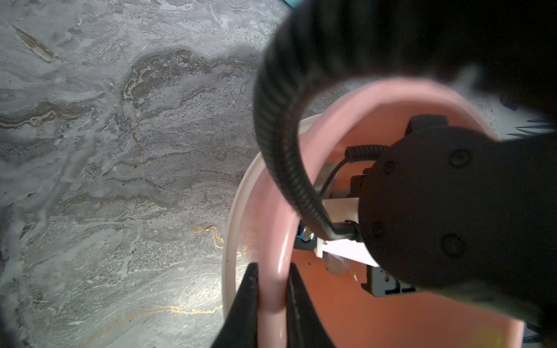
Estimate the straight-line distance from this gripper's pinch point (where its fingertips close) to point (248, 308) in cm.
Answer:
3.7

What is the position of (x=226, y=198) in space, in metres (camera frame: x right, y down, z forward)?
(-0.062, 0.039, 0.248)

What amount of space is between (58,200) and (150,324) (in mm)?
155

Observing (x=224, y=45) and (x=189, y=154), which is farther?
(x=224, y=45)

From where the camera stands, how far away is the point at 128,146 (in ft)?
0.729

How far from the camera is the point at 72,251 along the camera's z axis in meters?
0.200

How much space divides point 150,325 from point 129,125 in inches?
8.23

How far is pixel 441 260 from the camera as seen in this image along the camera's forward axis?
70 mm

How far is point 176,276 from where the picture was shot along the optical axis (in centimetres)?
22.4

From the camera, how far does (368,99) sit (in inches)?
3.47

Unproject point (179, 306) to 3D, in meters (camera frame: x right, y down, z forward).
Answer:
(-0.108, 0.149, 0.221)

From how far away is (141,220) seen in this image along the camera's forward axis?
22.0 cm

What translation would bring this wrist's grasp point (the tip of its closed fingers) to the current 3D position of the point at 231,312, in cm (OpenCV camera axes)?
(-1.4, -0.8, -3.5)

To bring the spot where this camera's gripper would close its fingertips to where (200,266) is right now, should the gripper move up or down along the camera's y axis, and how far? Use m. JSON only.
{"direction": "down", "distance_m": 0.062}

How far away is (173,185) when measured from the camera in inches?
9.16

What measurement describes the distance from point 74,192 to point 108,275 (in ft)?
0.295

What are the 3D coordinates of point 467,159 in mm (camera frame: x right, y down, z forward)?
(71, -2, 72)

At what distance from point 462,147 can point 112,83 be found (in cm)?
30.9

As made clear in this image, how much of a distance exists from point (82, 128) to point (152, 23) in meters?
0.144

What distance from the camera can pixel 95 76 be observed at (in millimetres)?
218

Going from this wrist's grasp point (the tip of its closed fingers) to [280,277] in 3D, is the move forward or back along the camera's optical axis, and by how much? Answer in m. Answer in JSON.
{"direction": "back", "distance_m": 0.023}

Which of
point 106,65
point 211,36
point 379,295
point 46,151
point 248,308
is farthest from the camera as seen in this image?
point 211,36

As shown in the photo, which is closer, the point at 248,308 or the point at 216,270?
the point at 248,308

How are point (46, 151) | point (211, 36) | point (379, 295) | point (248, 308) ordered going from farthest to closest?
point (211, 36)
point (46, 151)
point (379, 295)
point (248, 308)

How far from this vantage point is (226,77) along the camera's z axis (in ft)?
0.870

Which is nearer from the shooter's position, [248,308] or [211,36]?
[248,308]

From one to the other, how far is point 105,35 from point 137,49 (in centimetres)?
3.3
